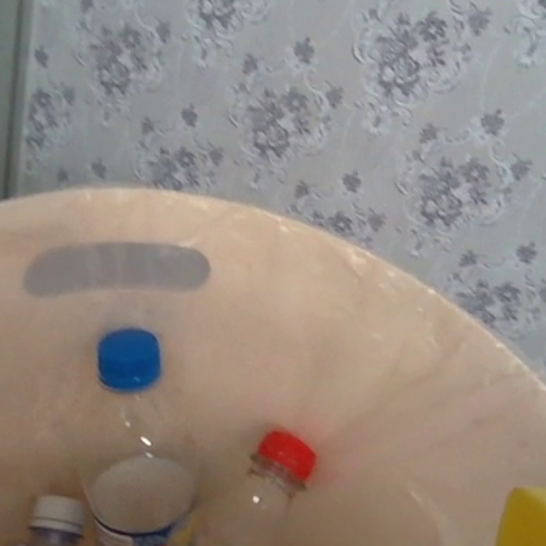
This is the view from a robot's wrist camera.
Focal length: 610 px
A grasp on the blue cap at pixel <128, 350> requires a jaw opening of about 0.03 m.
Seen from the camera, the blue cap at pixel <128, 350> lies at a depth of 0.29 m.
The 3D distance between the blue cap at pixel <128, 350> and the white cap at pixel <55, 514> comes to 0.13 m.
